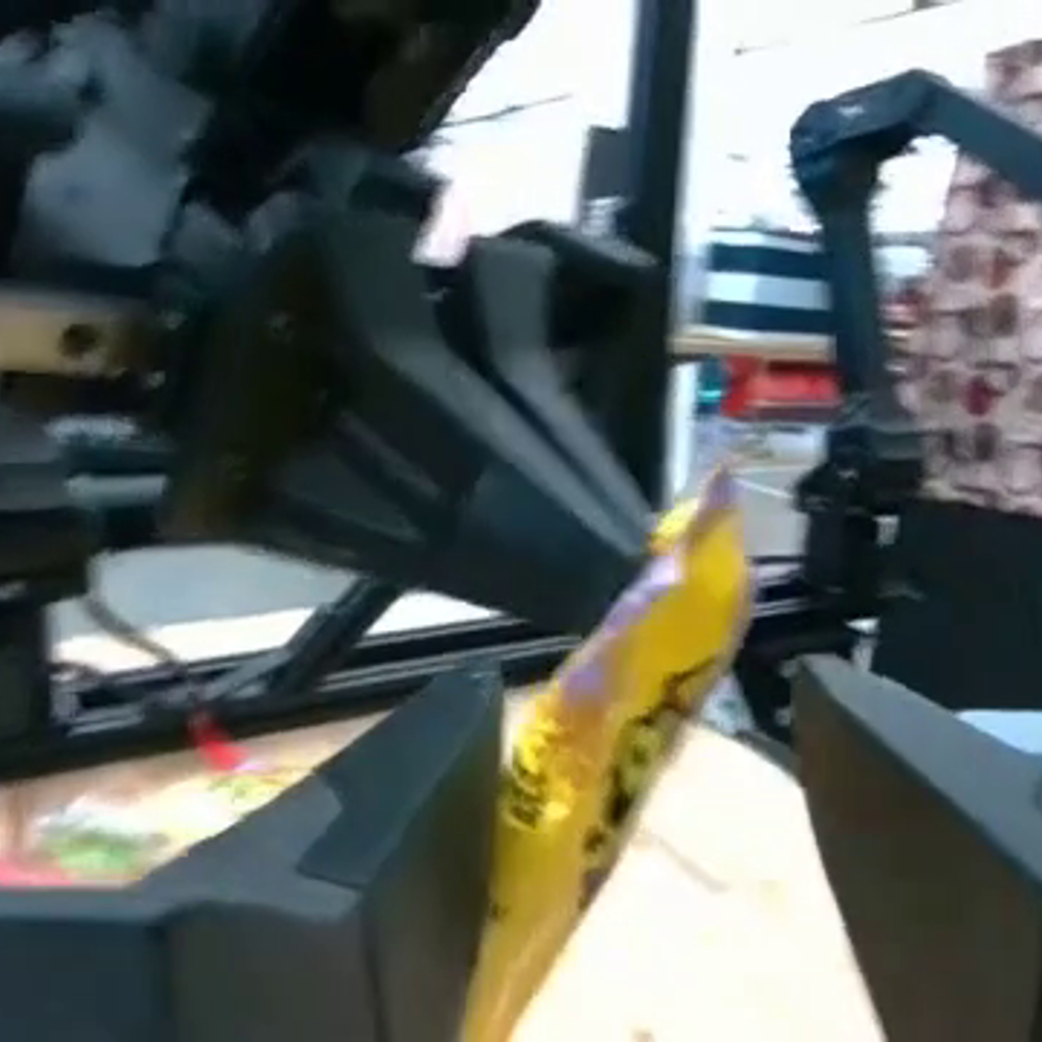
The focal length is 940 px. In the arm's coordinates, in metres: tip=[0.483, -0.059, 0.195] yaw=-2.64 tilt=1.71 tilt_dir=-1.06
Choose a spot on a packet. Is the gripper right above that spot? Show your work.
Packet: pixel (617, 725)
Spot straight below the gripper: (653, 693)
Error right in the image ≈ -0.004 m
Error up in the image ≈ -0.006 m
Image right, in the arm's axes = (cos(yaw), sin(yaw)) = (cos(-2.64), sin(-2.64)) = (-0.877, -0.481)
Image up, in the arm's axes = (-sin(yaw), cos(yaw)) = (0.481, -0.877)
Move = error right × image right + error up × image up = -0.004 × (-0.877, -0.481) + (-0.006) × (0.481, -0.877) = (0.001, 0.007) m
New position = tip + move = (0.483, -0.059) + (0.001, 0.007) = (0.484, -0.052) m
Distance to move = √(0.001² + 0.007²) = 0.007 m
Lined up (within 0.02 m)? 0.007 < 0.02, so yes
